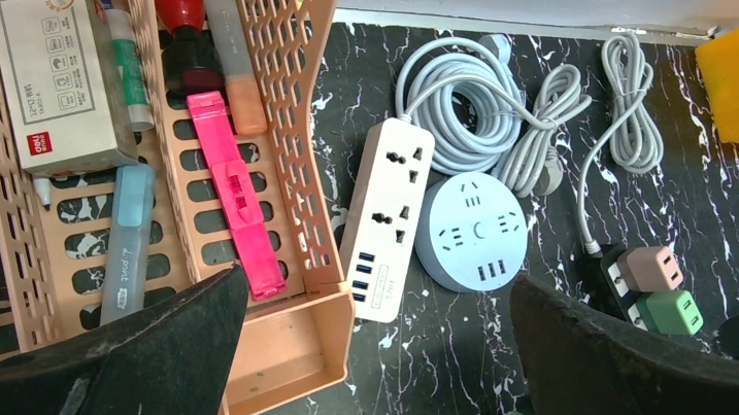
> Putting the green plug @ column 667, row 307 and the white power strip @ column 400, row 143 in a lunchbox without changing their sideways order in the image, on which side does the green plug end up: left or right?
Right.
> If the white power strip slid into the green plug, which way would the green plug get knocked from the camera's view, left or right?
Right.
